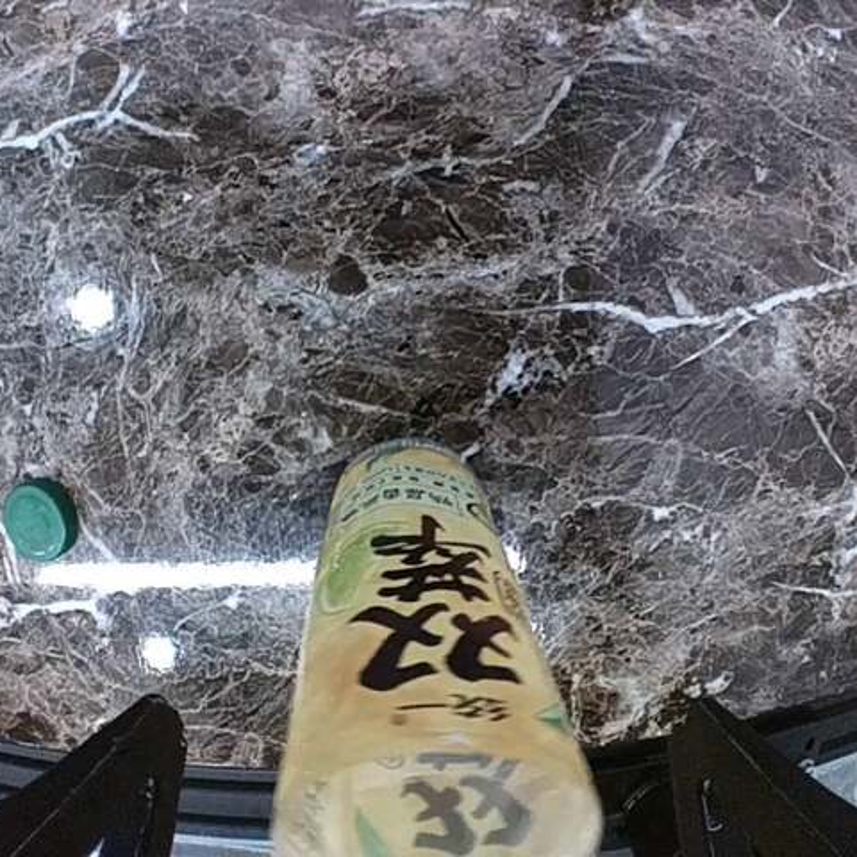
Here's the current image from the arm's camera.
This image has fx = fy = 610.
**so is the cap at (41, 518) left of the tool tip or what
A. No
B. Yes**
B

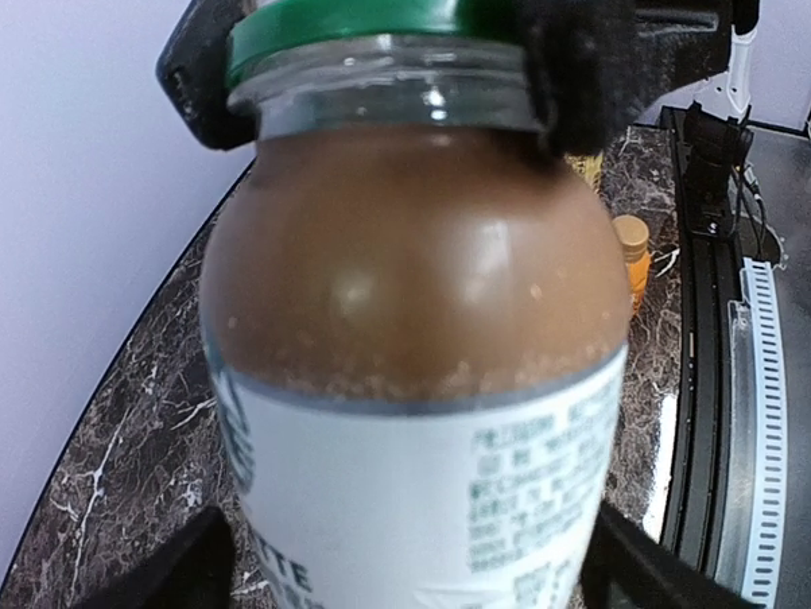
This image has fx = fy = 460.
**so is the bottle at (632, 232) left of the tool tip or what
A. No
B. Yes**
A

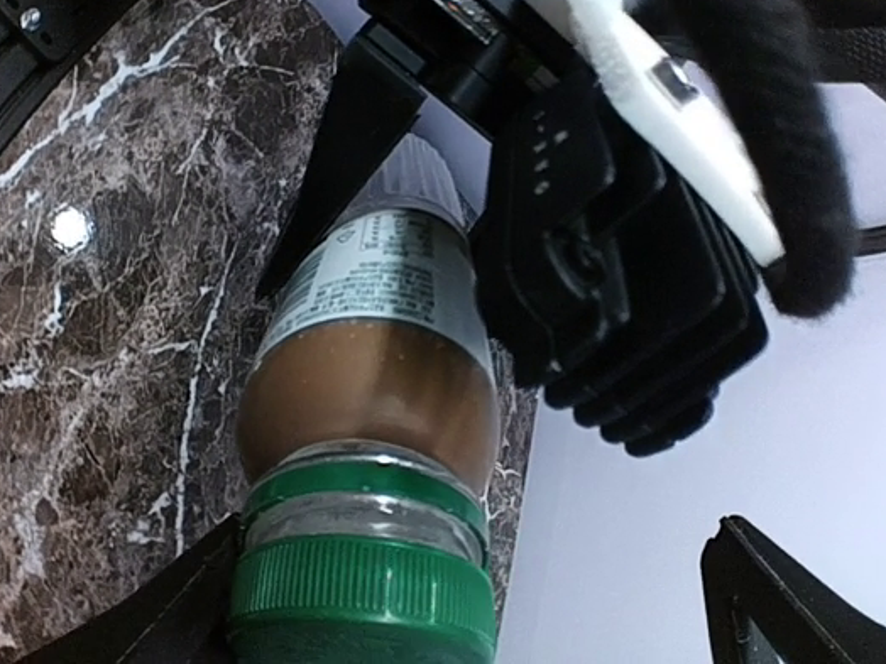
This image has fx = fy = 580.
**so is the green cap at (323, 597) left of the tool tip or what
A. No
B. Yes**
B

